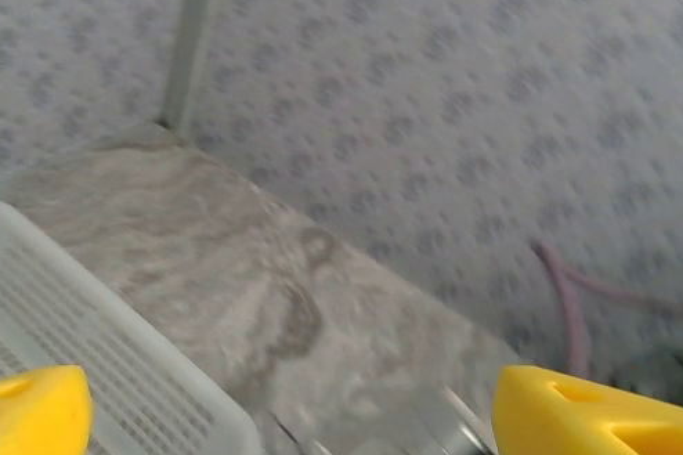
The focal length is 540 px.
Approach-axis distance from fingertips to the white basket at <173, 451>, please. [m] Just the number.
0.227
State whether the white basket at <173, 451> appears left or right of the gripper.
left
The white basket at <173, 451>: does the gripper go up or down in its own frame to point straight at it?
down
